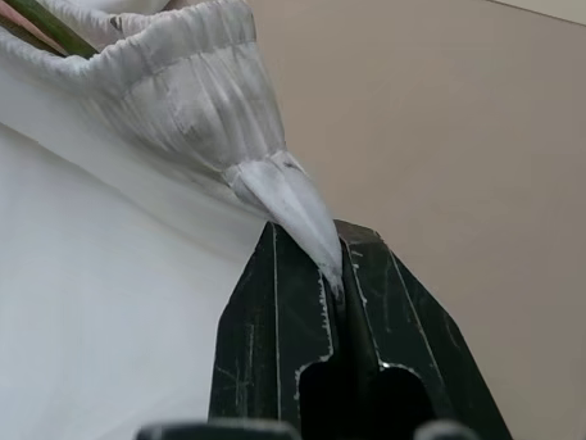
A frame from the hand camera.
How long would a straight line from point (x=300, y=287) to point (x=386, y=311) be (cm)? 1 cm
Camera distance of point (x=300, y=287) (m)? 0.07 m
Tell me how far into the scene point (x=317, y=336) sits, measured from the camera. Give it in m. 0.06 m
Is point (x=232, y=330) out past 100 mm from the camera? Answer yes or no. no
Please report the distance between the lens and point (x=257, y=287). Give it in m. 0.07 m
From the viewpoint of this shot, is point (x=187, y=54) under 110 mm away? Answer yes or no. yes
